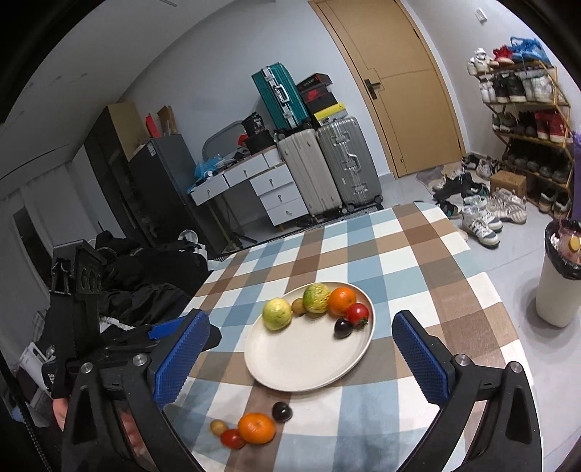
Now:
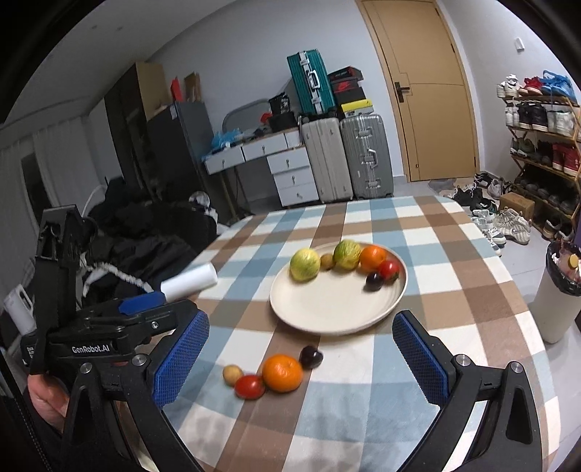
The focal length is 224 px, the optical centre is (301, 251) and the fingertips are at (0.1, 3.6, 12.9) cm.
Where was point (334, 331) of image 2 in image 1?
[302, 388]
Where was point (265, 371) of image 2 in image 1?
[240, 429]
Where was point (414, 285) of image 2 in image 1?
[386, 323]
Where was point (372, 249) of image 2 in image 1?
[339, 292]
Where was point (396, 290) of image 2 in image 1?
[366, 335]
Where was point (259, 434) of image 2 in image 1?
out of view
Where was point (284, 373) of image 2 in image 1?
[256, 430]
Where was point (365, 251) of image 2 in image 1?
[333, 296]
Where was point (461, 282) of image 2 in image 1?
[441, 315]
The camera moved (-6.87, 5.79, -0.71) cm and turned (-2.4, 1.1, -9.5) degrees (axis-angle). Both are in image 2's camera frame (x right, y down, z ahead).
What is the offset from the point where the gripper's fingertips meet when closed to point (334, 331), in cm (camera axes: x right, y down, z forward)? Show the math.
Match in image 1: (302, 388)
Lens distortion: too large to triangulate
Depth ≈ 23.1 cm
Right of the camera ≈ 3.6 cm
Down from the camera ≈ 8.7 cm
From the fingertips = (right, down, depth) - fingertips = (3.6, 8.7, 23.1) - (0.1, 3.6, 12.9) = (3.5, 5.1, 10.2) cm
Between the fingers? no
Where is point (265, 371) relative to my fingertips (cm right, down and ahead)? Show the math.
Match in image 1: (240, 429)
Lens distortion: too large to triangulate
Depth ≈ 19.8 cm
Right of the camera ≈ -3.6 cm
Down from the camera ≈ 12.1 cm
From the fingertips = (right, down, depth) - fingertips = (-3.6, 12.1, 19.8) - (0.1, 3.6, 12.9) = (-3.7, 8.5, 6.9) cm
Between the fingers? no
